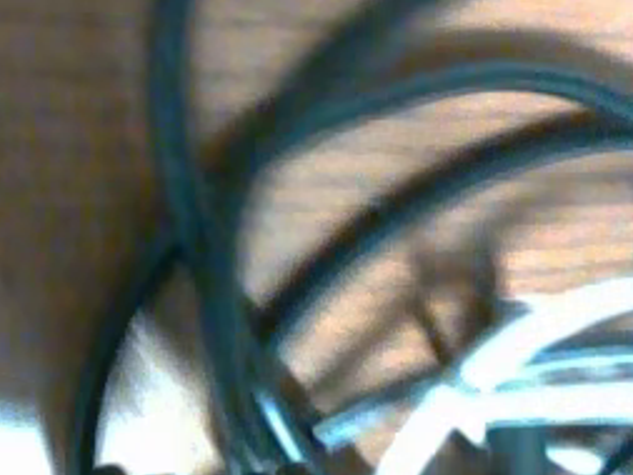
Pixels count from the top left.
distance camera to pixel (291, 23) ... 9 cm.
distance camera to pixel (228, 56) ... 9 cm.
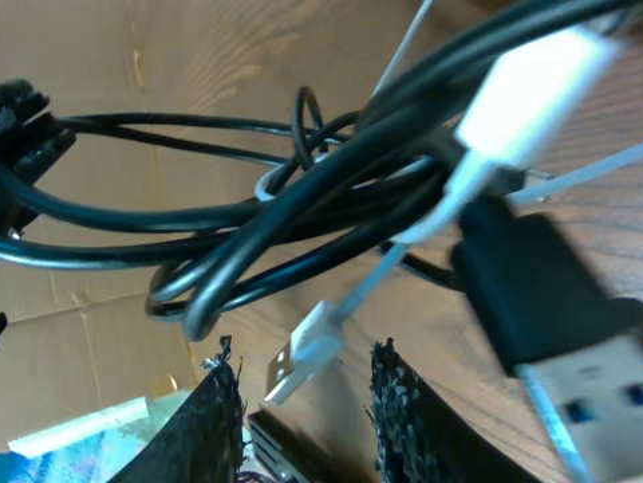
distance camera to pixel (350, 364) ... 35 cm.
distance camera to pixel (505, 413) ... 23 cm.
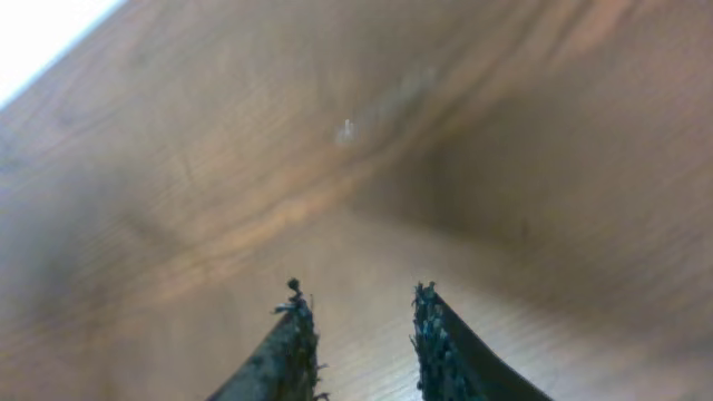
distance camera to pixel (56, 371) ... 30 cm.
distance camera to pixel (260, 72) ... 30 cm.
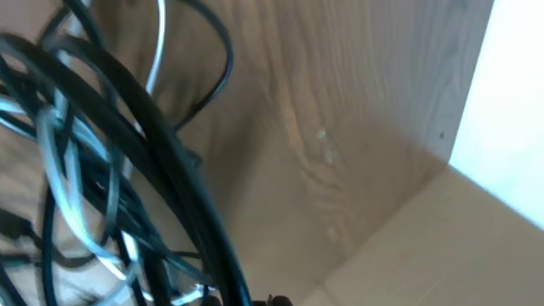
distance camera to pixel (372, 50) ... 43 cm.
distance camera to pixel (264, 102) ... 37 cm.
